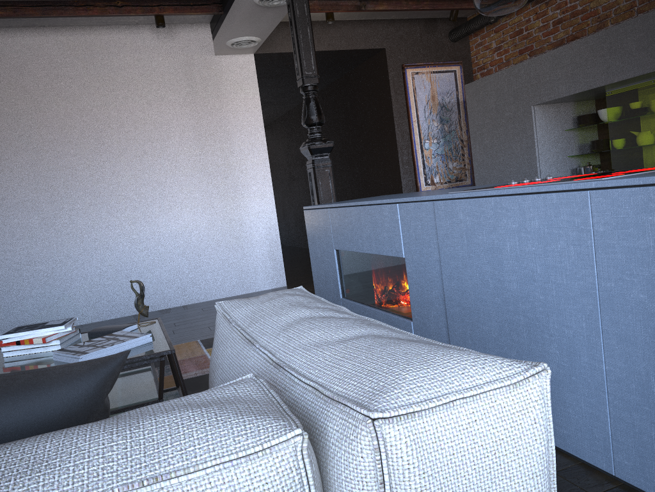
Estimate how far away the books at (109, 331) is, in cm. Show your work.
Edge pixels: (87, 334), (137, 325)
Physical size ≈ 23.0 cm
Size in pixels = √((137 − 87)² + (334 − 325)²) = 51 px
Focal length ≈ 570 px
Distance = focal length × physical size ÷ size in pixels = 570 × 23.0 ÷ 51 = 257.1 cm
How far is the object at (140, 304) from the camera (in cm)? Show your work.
Edge pixels: (130, 280), (139, 328)
Physical size ≈ 23.1 cm
Size in pixels = √((139 − 130)² + (328 − 280)²) = 49 px
Distance = focal length × physical size ÷ size in pixels = 570 × 23.1 ÷ 49 = 268.7 cm
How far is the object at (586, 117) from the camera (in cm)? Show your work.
Edge pixels: (576, 118), (599, 117)
Physical size ≈ 19.6 cm
Size in pixels = √((599 − 576)² + (118 − 117)²) = 23 px
Distance = focal length × physical size ÷ size in pixels = 570 × 19.6 ÷ 23 = 485.7 cm
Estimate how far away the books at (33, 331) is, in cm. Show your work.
Edge pixels: (0, 337), (74, 324)
Physical size ≈ 32.8 cm
Size in pixels = √((74 − 0)² + (337 − 324)²) = 75 px
Distance = focal length × physical size ÷ size in pixels = 570 × 32.8 ÷ 75 = 249.3 cm
